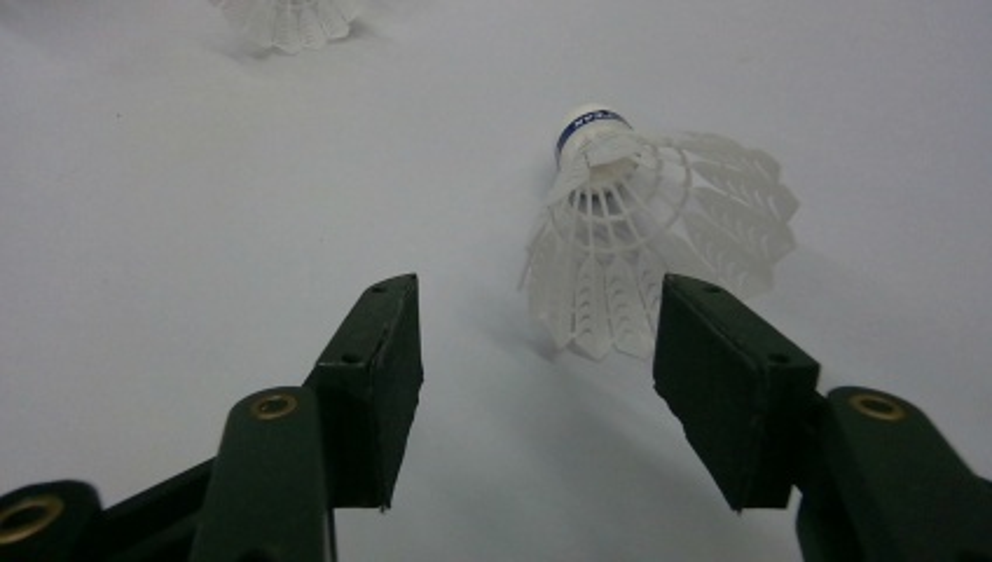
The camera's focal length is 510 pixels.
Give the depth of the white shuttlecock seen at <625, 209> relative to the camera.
~15.8 cm

